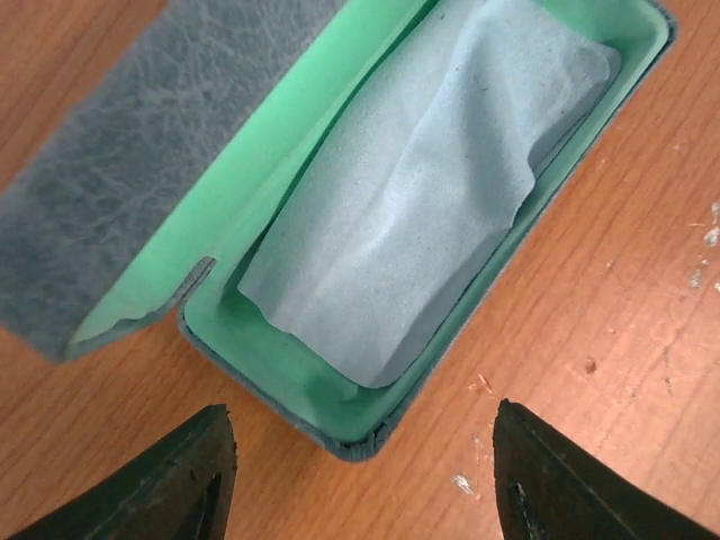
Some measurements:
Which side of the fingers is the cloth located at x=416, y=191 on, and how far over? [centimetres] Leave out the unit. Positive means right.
1.6

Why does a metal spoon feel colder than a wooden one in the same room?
Metal conducts heat away from your hand faster than wood does.

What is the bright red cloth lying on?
The cloth is pale grey-blue, not red.

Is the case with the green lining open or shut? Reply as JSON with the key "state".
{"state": "open"}

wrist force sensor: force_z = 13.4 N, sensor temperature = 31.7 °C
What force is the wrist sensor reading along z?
The wrist sensor reads a force of 13.4 N along z.

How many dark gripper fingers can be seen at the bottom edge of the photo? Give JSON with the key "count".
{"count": 2}

